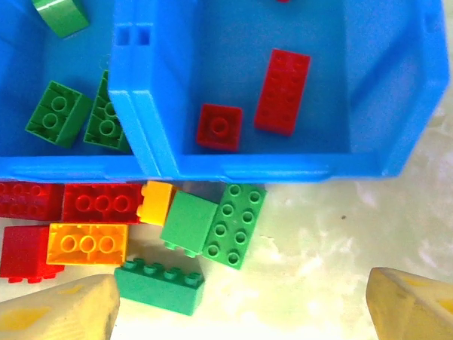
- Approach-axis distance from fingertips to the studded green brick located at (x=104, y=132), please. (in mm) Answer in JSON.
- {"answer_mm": 160}
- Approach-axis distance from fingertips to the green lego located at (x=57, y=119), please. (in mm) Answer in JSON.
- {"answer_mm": 168}
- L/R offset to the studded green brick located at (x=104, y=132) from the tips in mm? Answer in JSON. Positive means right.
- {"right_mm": -110}
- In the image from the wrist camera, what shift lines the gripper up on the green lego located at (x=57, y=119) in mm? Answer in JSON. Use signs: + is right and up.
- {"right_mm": -151, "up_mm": 10}
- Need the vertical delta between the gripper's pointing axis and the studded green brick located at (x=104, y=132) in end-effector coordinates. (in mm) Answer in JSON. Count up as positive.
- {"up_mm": 1}
